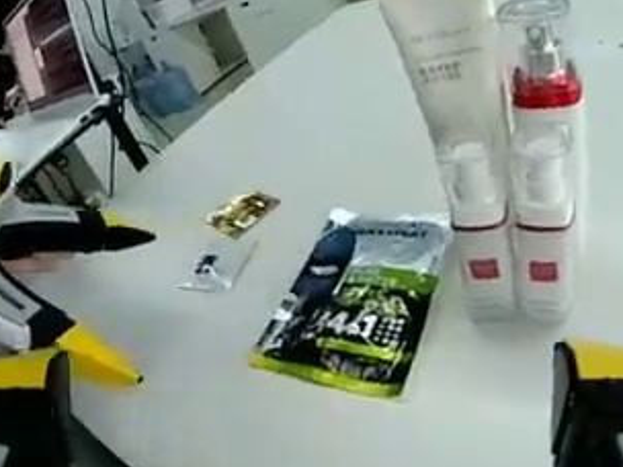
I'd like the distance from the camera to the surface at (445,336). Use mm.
around 254 millimeters
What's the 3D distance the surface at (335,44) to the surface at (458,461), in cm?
around 82.5 centimeters
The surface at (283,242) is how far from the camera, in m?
around 0.392 meters
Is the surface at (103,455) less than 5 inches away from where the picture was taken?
no
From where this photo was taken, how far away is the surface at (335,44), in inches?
around 32.9 inches
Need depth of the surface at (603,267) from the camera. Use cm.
around 23.4 centimeters
